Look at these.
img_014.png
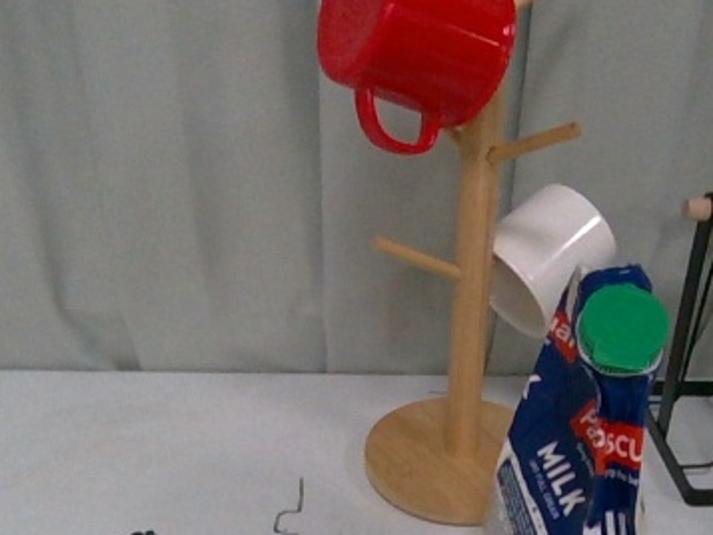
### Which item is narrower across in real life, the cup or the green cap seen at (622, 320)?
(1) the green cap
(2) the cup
1

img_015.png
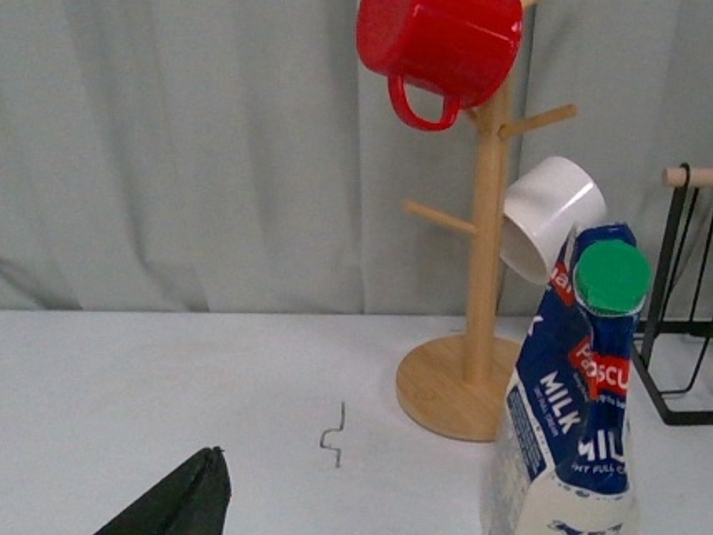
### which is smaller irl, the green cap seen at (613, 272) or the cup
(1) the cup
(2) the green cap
2

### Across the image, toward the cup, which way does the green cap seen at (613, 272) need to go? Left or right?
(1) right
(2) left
2

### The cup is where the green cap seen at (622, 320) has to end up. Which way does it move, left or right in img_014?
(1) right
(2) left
2

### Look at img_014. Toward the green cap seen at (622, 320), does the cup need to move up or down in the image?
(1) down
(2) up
1

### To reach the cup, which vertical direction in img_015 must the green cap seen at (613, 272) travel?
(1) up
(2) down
1

